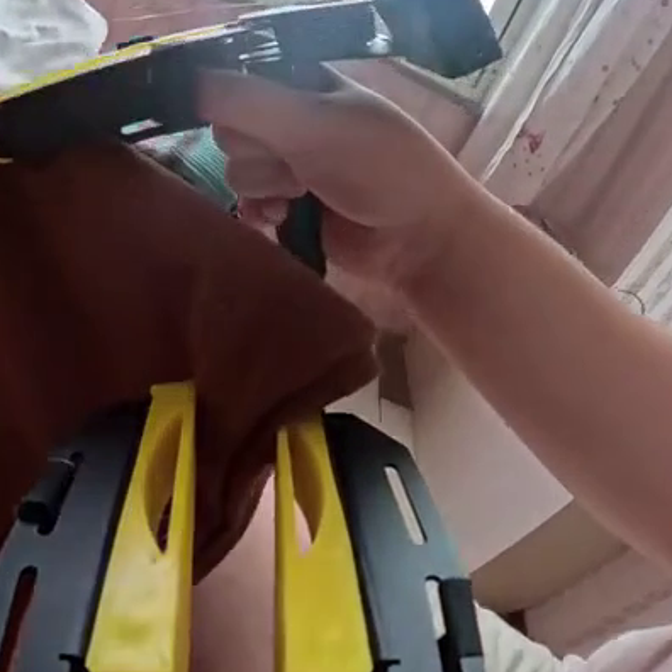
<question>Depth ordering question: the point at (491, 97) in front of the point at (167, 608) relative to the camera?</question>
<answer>Nope</answer>
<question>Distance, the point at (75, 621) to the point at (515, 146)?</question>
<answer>1.65 m</answer>
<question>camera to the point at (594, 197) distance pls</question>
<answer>1.63 m</answer>
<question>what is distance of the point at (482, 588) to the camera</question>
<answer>1.14 m</answer>
